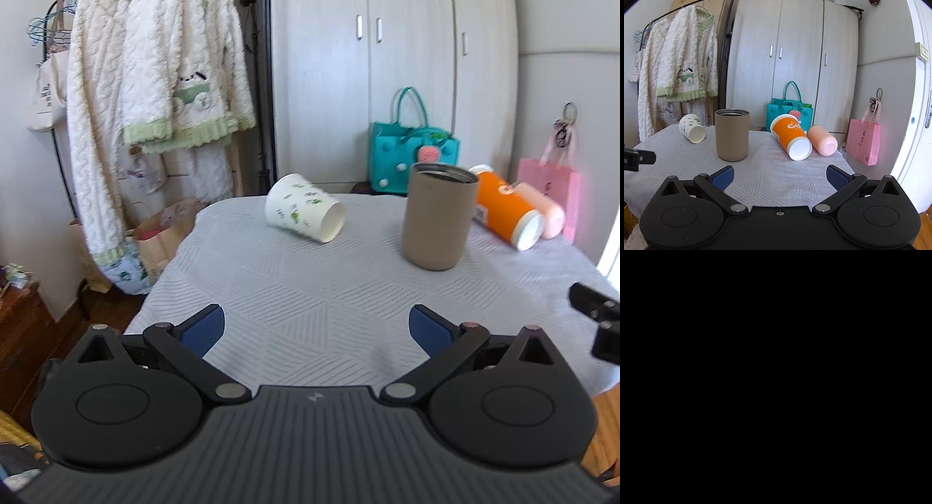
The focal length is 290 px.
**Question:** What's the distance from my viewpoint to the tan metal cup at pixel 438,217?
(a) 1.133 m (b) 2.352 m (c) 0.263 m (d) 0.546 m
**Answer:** c

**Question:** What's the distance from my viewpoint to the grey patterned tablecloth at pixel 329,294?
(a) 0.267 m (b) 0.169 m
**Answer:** a

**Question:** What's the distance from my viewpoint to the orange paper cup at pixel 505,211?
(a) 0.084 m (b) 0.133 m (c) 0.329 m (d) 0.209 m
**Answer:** c

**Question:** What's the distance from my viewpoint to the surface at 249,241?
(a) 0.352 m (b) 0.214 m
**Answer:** a

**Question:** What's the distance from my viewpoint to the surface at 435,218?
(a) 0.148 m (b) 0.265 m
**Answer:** b

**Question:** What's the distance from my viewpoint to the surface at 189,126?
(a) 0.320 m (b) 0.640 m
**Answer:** b

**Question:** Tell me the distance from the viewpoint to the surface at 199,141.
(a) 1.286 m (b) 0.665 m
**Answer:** b

